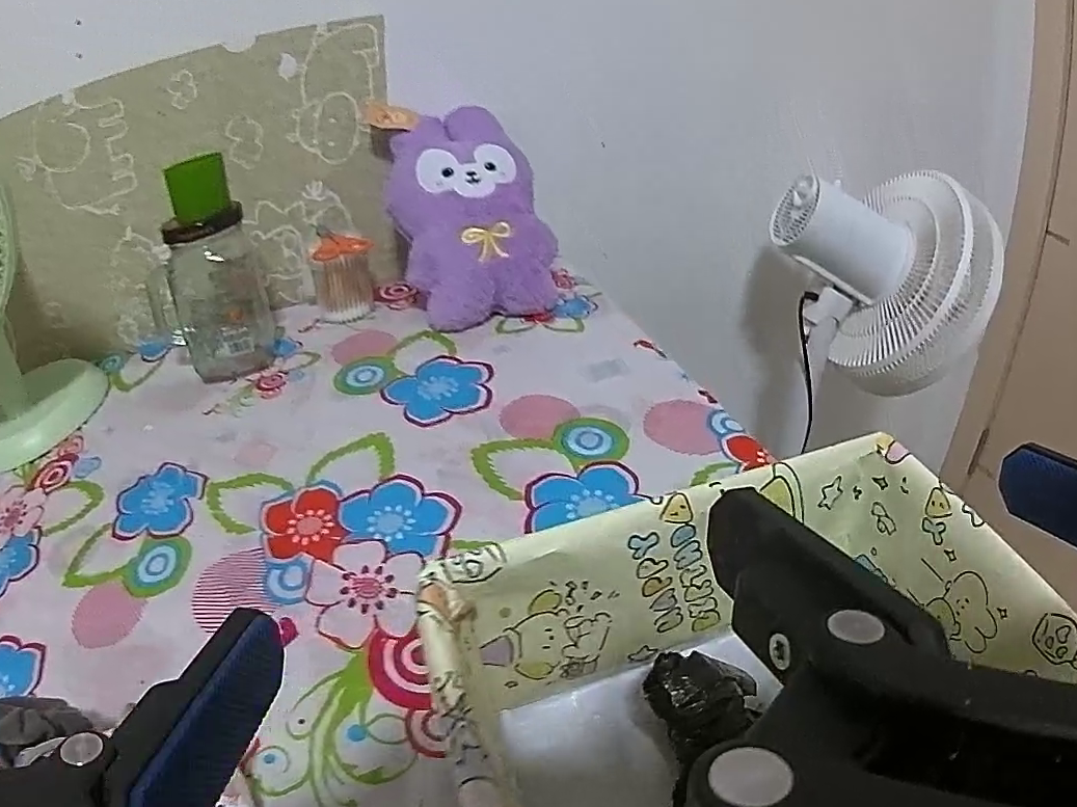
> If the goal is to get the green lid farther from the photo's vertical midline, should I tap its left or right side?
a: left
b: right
b: right
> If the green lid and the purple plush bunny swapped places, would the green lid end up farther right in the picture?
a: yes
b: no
a: yes
